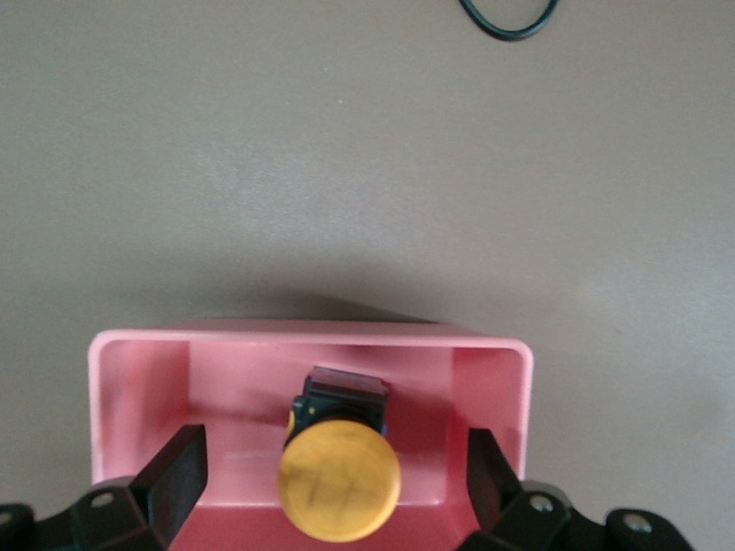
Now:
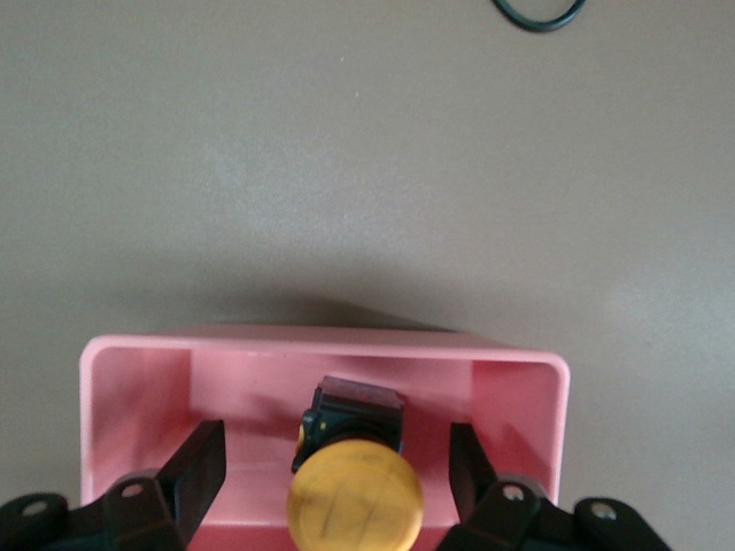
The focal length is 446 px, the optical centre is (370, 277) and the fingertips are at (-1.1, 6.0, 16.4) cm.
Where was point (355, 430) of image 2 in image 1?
[340, 413]
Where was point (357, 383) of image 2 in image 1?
[345, 372]
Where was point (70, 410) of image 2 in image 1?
[79, 400]
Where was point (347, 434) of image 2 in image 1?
[332, 416]
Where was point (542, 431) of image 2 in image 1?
[510, 410]
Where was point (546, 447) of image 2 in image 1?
[513, 425]
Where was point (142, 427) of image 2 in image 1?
[145, 415]
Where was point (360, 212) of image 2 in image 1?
[345, 213]
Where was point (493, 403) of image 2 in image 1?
[468, 386]
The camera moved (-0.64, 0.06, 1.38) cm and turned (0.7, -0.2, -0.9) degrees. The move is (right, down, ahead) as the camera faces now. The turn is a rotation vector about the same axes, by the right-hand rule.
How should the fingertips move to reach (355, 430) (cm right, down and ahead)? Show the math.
In image 1: (340, 413)
Lens distortion: small
Corrected for the turn = (340, 413) rotated by (-0.7, 0.2, 0.9) degrees = (339, 418)
Shift in x = 339 − 355 = -16 px
Pixels from centre = 339 − 370 = -31 px
Depth = (focal length × move right − pixels from centre × move ahead) ÷ shift = (446 × (-0.64) − (-31) × 1.38) ÷ (-16) = (-285.44 − (-42.78)) ÷ (-16) = -242.66 ÷ (-16) = 15.2 cm
Right of the camera = (x − centre x) × depth ÷ focal length = (355 − 370) × 15.2 ÷ 446 = -0.5 cm
Down from the camera = (y − centre y) × depth ÷ focal length = (430 − 277) × 15.2 ÷ 446 = 5.2 cm
Offset = (right, down, depth) − fingertips = (-0.5, 5.2, 15.2) − (-1.1, 6.0, 16.4) = (0.6, -0.8, -1.2) cm
Between the fingers? yes
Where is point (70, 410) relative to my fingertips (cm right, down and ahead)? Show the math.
In image 1: (79, 400)
Lens distortion: small
Corrected for the turn = (79, 400) rotated by (-0.7, 0.2, 0.9) degrees = (78, 401)
Shift in y = 401 − 410 = -9 px, too small to triangulate
Depth ≈ 19.4 cm
Right of the camera ≈ -13.2 cm
Down from the camera ≈ 5.9 cm
Offset = (right, down, depth) − fingertips = (-13.2, 5.9, 19.4) − (-1.1, 6.0, 16.4) = (-12.1, -0.1, 3.0) cm
Between the fingers? no
